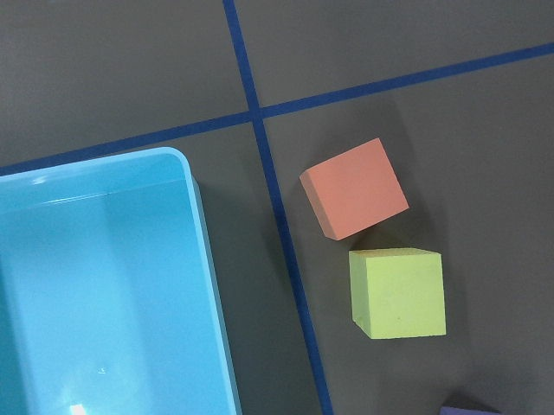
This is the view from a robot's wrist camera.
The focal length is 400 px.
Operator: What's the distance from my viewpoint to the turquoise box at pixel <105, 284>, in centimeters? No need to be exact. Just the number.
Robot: 36
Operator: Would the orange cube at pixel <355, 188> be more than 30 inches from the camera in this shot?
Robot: Nope
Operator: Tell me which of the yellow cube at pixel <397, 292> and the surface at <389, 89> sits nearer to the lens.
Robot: yellow cube at pixel <397, 292>
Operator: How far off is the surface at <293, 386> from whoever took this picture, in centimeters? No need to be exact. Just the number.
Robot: 37
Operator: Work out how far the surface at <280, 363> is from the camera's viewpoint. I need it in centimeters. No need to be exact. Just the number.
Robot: 37
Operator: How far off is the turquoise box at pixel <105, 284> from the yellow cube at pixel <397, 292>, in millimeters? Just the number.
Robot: 250
